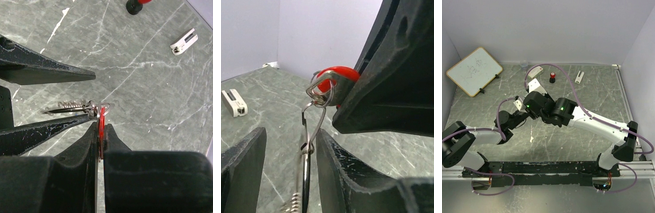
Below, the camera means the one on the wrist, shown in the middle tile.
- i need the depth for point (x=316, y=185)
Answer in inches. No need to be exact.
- 16 in.
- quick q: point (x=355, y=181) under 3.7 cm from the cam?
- No.
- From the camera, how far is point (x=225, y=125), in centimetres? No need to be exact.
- 51 cm.
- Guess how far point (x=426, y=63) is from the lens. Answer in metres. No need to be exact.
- 0.08 m.
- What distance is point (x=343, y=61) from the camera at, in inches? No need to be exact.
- 30 in.
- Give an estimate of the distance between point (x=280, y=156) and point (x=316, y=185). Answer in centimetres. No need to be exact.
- 10 cm.
